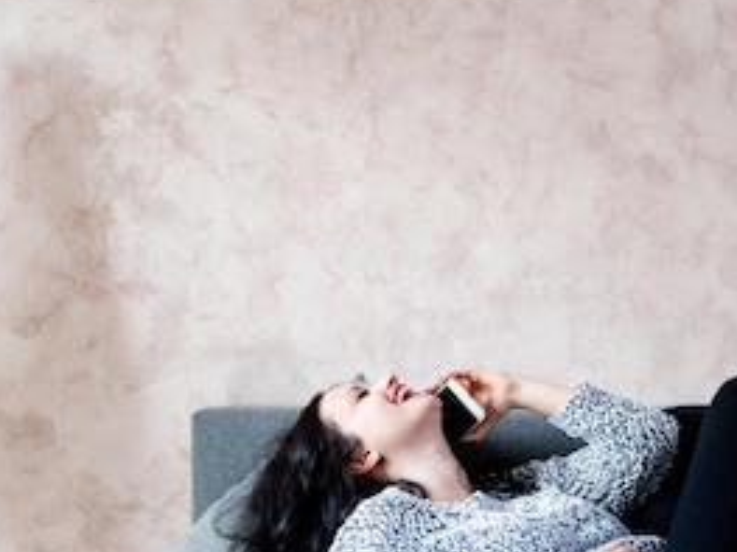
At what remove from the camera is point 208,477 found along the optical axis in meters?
2.47

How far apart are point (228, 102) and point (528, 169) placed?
0.62 m

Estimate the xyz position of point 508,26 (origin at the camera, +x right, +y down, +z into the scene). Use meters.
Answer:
(0.28, -0.49, 2.68)

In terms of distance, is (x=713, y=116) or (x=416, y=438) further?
(x=713, y=116)

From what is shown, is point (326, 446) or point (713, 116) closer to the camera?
point (326, 446)

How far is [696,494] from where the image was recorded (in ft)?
6.19

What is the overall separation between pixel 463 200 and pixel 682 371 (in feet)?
1.83

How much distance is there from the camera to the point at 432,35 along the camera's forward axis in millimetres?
2710

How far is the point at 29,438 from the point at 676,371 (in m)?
1.34

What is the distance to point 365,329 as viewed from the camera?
2.70 metres

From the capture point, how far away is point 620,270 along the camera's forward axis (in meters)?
2.62

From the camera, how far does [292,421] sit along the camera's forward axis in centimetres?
244

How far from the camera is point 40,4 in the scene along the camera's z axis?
2852 millimetres

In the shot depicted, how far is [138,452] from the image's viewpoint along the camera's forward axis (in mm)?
2786

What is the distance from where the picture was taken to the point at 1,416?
2841 millimetres

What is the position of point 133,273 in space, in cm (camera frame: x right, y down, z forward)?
(-47, 0, 280)

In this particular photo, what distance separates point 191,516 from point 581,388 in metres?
0.82

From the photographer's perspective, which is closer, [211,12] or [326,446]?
[326,446]

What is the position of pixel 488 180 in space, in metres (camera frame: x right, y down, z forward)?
(0.24, -0.19, 2.67)

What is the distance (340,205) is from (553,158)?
44cm

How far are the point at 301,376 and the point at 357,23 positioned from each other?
2.35ft
